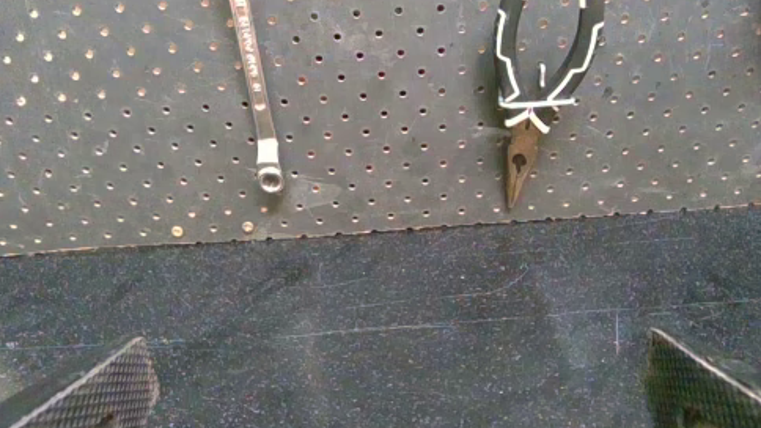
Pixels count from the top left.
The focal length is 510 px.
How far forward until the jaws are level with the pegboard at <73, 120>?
The pegboard at <73, 120> is 0.232 meters ahead.

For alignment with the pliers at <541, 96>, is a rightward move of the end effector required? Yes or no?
yes

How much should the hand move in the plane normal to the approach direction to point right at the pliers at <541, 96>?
To center the pliers at <541, 96> on the tool axis, the gripper moves 0.086 meters to the right and 0.028 meters down.

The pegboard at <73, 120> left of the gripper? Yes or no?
yes

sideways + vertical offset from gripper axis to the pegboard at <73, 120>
Move the gripper 0.222 meters to the left and 0.043 meters down.

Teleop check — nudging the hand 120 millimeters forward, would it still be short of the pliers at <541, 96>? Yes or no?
yes

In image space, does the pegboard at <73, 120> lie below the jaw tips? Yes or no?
No.

